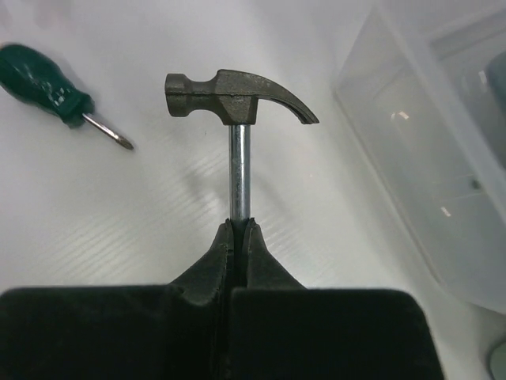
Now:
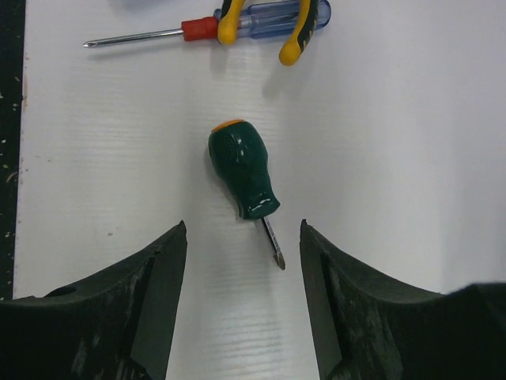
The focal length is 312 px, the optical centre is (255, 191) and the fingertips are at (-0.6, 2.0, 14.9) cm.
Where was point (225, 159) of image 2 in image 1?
[9, 79]
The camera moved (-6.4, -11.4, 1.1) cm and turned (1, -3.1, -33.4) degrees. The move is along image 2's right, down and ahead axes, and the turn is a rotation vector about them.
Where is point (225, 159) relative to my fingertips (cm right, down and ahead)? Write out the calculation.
Match in image 1: (9, 79)
Lens distortion: small
Without the rotation = (9, 79) rotated by (-1, 3.1, 33.4) degrees = (131, -19)
Shift in y = -19 - 159 = -178 px
Pixels from centre = -19 - 191 = -210 px
Depth = (focal length * move down - pixels from centre * move ahead) / shift = (312 * (-11.4) - (-210) * 1.1) / (-178) = (-3556.8 - (-231)) / (-178) = -3325.8 / (-178) = 18.7 cm
Right of the camera = (x - centre x) * depth / focal length = (225 - 255) * 18.7 / 312 = -1.8 cm
Down from the camera = (y - centre y) * depth / focal length = (159 - 191) * 18.7 / 312 = -1.9 cm
From the fingertips = (right, down, depth) - fingertips = (-1.8, -1.9, 18.7) - (-0.6, 2.0, 14.9) = (-1.2, -3.9, 3.8) cm
Between the fingers? no
